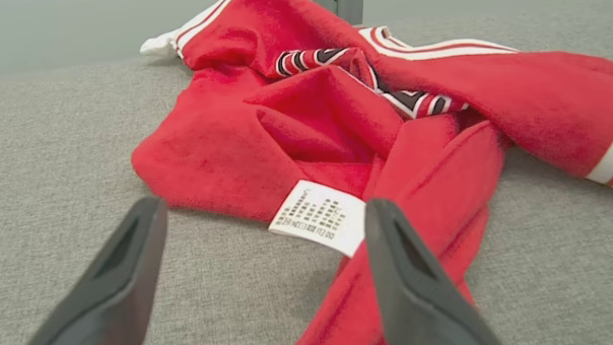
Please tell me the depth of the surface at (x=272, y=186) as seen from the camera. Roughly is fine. Somewhere near 0.22 meters.
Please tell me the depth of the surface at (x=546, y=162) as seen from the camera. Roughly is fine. Somewhere near 0.26 meters.
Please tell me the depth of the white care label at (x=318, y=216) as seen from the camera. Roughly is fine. Somewhere near 0.17 meters.
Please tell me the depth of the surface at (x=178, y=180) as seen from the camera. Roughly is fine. Somewhere near 0.23 meters.
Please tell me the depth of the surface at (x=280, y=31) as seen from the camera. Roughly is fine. Somewhere near 0.34 meters.
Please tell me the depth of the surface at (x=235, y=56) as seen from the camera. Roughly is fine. Somewhere near 0.34 meters.
